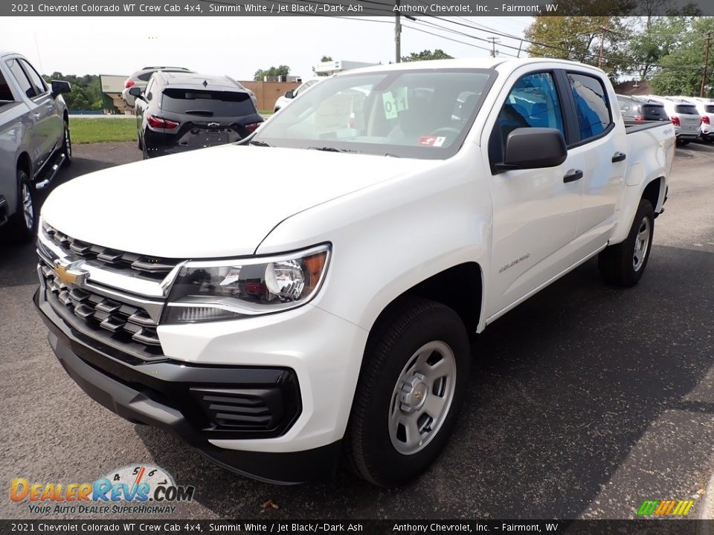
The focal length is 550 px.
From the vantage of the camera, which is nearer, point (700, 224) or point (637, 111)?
point (700, 224)

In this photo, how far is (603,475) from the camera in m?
2.53

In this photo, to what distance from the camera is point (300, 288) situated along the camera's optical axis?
183 cm

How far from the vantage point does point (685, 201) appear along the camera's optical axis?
973cm

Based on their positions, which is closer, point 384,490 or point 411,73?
point 384,490

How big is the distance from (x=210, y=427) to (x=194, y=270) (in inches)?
21.4

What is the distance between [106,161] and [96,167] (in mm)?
832

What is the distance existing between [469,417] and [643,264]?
10.2 ft

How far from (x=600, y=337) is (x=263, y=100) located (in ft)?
212

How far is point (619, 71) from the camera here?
4938 cm

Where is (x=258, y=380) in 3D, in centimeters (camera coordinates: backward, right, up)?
(-178, -32, -37)

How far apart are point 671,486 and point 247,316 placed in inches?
81.9

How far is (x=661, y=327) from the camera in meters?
4.18

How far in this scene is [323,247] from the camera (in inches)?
73.8

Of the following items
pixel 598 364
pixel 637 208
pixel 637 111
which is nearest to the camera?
pixel 598 364

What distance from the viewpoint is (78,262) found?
210 centimetres

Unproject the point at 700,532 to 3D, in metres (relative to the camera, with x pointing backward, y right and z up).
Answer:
(-2.21, 1.39, -1.07)

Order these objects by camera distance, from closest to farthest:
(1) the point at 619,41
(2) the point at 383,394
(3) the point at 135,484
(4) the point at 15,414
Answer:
1. (2) the point at 383,394
2. (3) the point at 135,484
3. (4) the point at 15,414
4. (1) the point at 619,41

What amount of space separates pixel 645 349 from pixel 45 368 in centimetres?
396

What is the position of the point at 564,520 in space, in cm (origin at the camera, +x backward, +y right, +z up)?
(-227, 86, -105)

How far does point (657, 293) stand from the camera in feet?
16.1

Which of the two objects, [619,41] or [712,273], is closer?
[712,273]

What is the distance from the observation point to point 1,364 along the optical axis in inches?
136
